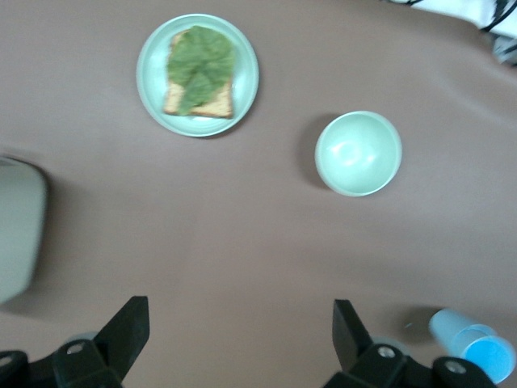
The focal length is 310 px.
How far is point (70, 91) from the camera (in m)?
0.547
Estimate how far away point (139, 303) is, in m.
0.141
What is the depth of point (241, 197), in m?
0.567
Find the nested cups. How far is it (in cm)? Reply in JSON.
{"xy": [476, 347], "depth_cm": 48.9}
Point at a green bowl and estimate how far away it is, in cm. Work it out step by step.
Pixel: (358, 152)
Edges: (314, 153), (401, 153)
Apparent size = 401 - 314 = 87 px
Real size ≈ 14.0 cm
Distance from the camera = focal length × real size / apparent size = 310 × 14.0 / 87 = 49.9 cm
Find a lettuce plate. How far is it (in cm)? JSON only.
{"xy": [198, 73], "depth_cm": 50.4}
